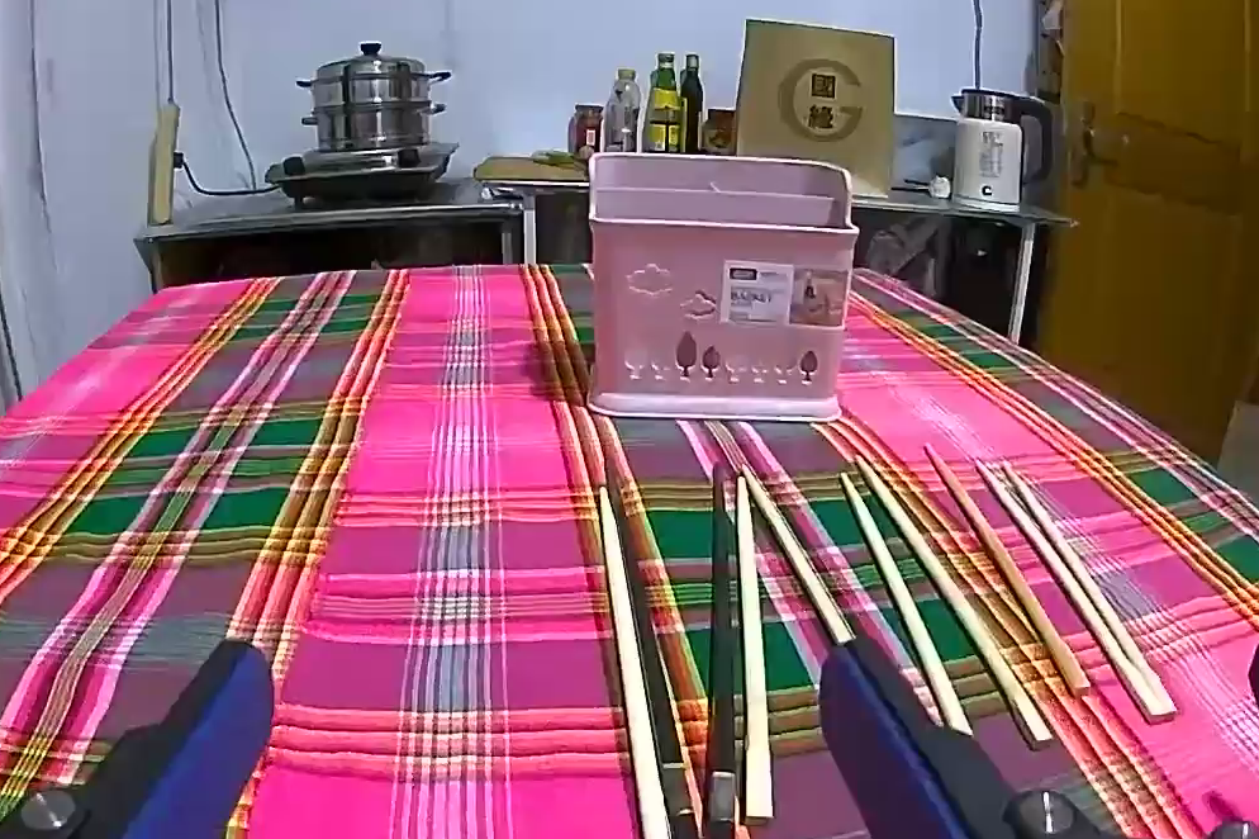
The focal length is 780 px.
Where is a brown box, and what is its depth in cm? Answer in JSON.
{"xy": [809, 88], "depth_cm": 121.7}
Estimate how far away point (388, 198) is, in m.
1.34
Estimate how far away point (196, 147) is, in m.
1.46
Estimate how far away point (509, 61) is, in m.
1.62
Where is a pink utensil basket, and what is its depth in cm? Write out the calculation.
Location: (718, 259)
Edge pixels: (594, 284), (848, 289)
Size in the image = √((848 − 594)² + (289 − 284)²) = 254 px
True size ≈ 13.8 cm
Distance = focal length × true size ÷ size in the image = 780 × 13.8 ÷ 254 = 42.4 cm
